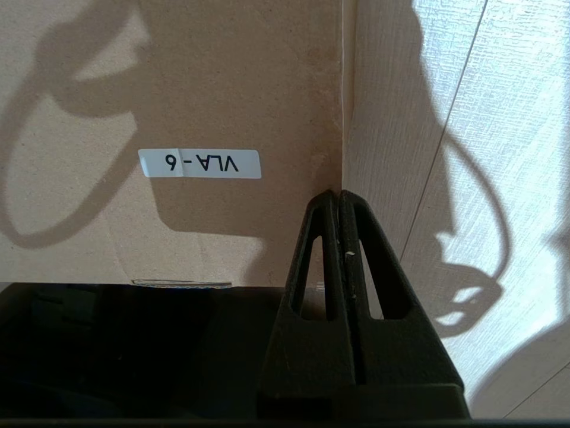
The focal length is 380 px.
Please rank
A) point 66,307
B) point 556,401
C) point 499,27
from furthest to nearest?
point 556,401 → point 66,307 → point 499,27

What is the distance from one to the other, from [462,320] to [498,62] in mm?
253

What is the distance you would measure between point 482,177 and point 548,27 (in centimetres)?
10.1

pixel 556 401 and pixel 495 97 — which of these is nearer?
pixel 495 97

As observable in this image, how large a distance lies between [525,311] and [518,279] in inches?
1.79

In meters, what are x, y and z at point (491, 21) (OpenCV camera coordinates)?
(0.112, -0.104, 0.201)

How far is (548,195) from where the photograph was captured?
25.7cm

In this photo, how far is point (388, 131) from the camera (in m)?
0.261

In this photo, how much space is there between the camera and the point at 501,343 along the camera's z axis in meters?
0.376

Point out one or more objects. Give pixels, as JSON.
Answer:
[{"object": "white sticker", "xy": [199, 163]}]

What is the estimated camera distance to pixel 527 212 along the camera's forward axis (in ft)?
0.889

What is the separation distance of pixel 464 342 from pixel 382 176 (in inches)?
8.82

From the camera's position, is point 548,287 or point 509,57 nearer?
point 509,57

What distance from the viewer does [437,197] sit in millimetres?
284

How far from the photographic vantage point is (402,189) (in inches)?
11.37

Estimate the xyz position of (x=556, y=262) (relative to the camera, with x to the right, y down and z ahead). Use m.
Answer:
(0.218, 0.039, 0.295)

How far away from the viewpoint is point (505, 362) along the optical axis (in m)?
0.394

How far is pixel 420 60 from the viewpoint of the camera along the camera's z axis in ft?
0.739
